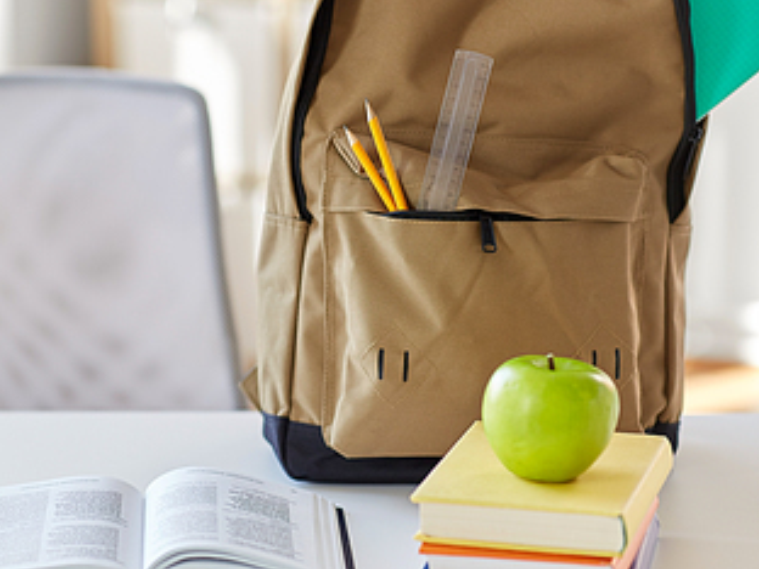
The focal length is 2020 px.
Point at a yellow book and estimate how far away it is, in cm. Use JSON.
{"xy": [543, 506], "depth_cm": 117.6}
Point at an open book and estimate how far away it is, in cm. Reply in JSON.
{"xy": [142, 536], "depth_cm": 128.6}
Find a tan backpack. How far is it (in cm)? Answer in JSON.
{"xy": [521, 193], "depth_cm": 138.7}
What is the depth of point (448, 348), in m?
1.371
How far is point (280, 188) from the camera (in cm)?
143.6
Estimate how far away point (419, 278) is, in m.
1.371
